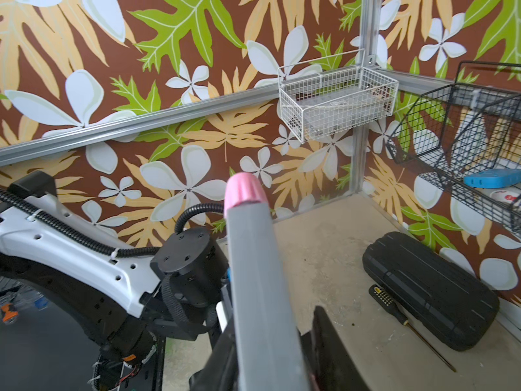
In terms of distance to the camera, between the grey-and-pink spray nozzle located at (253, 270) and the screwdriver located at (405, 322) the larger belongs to the screwdriver.
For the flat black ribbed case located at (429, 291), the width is 14.3 cm.
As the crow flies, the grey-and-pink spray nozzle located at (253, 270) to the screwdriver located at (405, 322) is 55.0 cm.
